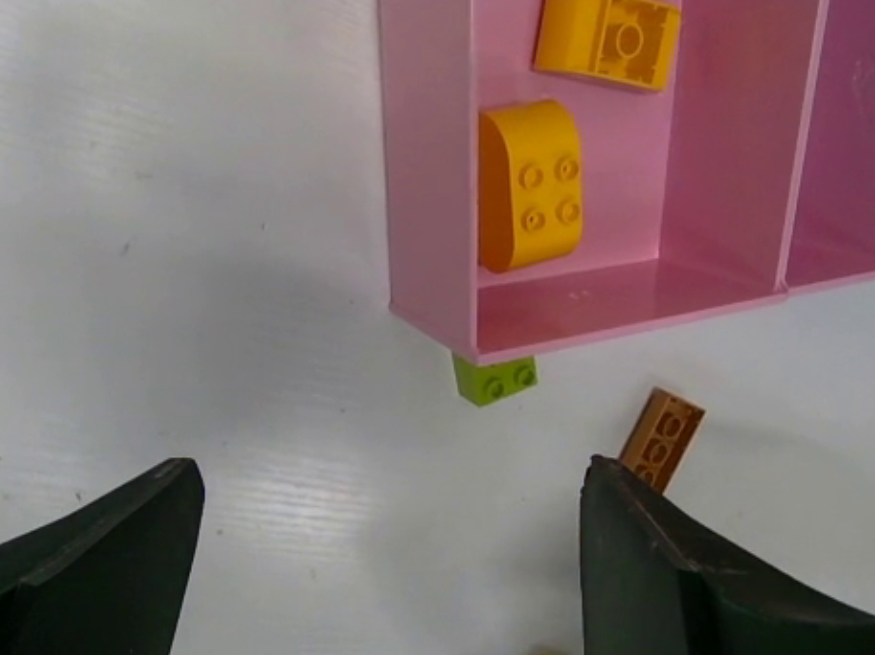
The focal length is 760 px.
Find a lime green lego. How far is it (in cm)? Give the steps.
Pixel: (481, 383)
Edge pixels: (457, 379), (535, 383)
Apparent span = √((535 − 457)² + (383 − 379)²) = 78 px
Physical span ≈ 3.5 cm
Distance = focal length × physical span ÷ apparent span = 760 × 3.5 ÷ 78 = 34.1 cm
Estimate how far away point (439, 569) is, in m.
0.38
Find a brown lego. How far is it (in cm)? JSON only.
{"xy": [669, 422], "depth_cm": 40.0}
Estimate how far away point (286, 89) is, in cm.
27.2
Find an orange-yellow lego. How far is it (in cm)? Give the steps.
Pixel: (529, 140)
Edge pixels: (531, 104), (531, 263)
Apparent span = 263 − 104 = 159 px
Physical span ≈ 5.9 cm
Distance = focal length × physical span ÷ apparent span = 760 × 5.9 ÷ 159 = 28.2 cm
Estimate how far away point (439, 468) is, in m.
0.36
